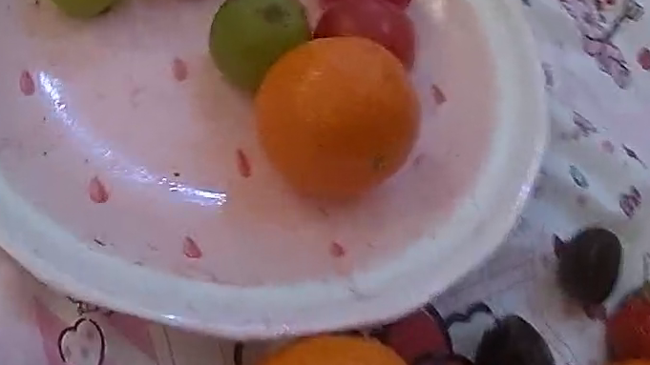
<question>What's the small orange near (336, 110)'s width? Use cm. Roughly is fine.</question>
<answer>Close to 4 centimeters.</answer>
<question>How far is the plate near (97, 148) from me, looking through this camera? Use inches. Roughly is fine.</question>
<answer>Around 6 inches.</answer>
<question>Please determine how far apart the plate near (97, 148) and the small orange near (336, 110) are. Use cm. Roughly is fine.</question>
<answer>Just about 7 centimeters.</answer>
